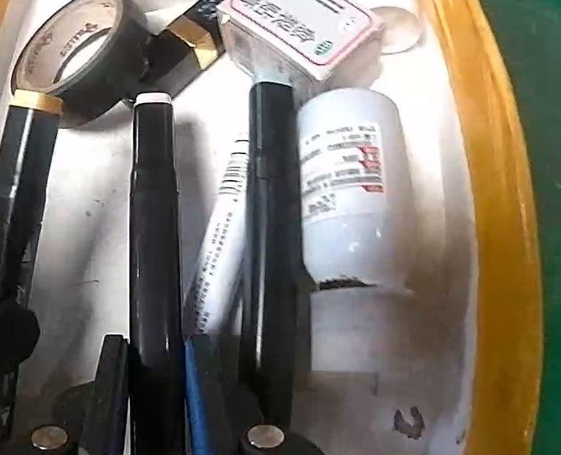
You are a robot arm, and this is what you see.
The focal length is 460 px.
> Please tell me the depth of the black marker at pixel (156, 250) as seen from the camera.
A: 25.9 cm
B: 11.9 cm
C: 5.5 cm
B
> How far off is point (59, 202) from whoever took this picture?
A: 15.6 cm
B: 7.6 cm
A
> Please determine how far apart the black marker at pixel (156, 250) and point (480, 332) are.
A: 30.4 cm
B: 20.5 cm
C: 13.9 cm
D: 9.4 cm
D
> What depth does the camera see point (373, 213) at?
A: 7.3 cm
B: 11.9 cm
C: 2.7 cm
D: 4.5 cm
B
